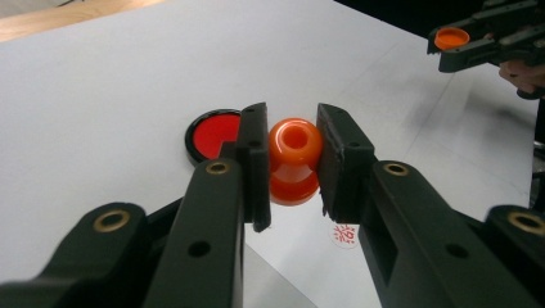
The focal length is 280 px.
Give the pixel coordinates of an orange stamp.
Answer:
(293, 159)

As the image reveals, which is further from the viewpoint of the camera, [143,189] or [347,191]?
[143,189]

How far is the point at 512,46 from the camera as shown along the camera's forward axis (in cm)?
23.1

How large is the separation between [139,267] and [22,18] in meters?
0.450

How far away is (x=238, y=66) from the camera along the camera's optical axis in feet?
1.050

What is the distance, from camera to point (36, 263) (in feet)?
0.516

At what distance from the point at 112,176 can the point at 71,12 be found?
0.311 meters

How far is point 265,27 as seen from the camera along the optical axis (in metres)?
0.395

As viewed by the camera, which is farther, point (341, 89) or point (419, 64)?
point (419, 64)

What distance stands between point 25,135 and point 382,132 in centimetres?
30.9

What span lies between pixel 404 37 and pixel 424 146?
25.6 centimetres

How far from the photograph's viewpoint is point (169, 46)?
1.064ft

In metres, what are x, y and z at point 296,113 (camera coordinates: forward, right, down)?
(0.280, 0.024, -0.041)

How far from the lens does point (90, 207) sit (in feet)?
0.605

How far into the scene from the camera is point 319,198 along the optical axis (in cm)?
21.7

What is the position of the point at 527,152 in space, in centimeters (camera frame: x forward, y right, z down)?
(29.7, 27.3, -0.2)

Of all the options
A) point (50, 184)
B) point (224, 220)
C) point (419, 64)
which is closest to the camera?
point (224, 220)

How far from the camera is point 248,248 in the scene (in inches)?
7.19
